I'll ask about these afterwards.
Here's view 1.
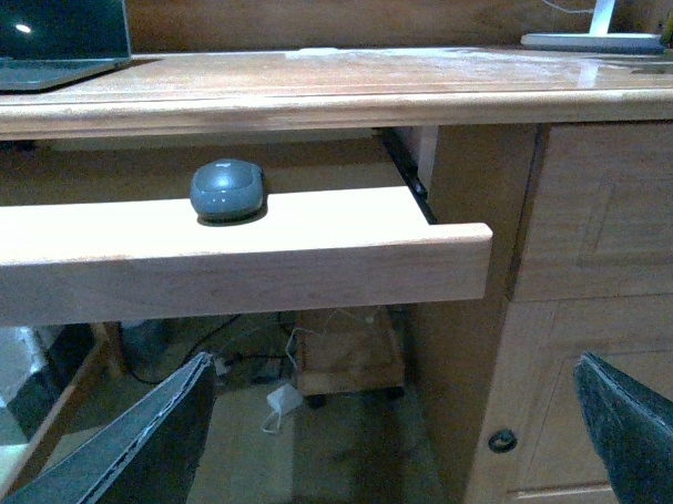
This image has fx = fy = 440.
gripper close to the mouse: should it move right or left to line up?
left

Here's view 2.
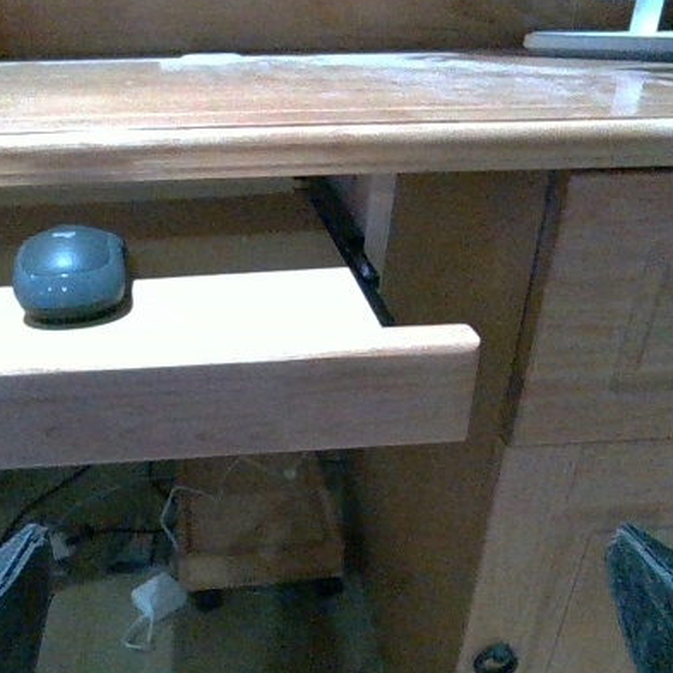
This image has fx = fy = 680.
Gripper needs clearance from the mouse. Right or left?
right

